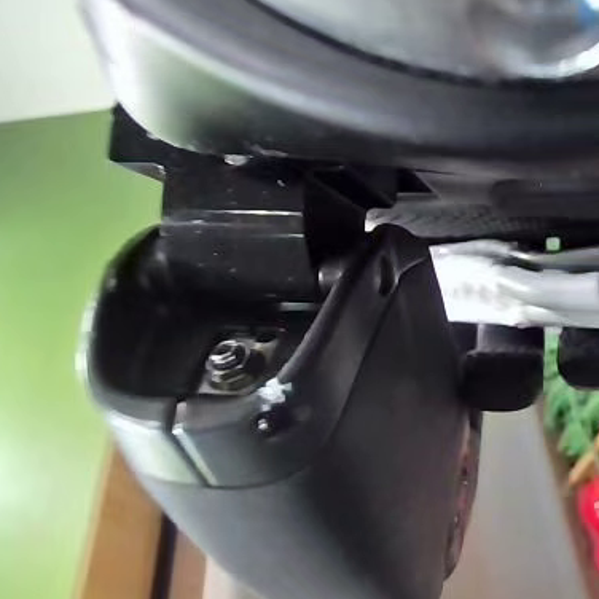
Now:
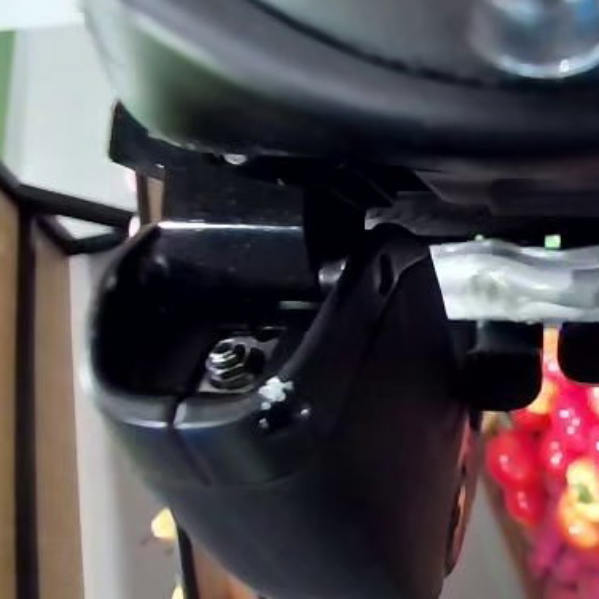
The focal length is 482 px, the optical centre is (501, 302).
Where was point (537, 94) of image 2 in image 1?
on the gripper
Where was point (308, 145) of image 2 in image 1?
on the gripper
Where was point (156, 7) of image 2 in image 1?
on the gripper
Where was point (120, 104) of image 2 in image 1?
on the gripper
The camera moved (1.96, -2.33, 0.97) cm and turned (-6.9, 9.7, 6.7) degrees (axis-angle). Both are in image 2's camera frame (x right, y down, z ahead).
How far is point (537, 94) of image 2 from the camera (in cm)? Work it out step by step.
In image 1: it moves with the camera, so can't triangulate
Estimated depth ~ 4.7 cm
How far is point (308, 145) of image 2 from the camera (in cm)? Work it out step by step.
In image 1: it moves with the camera, so can't triangulate
Estimated depth ~ 5.1 cm
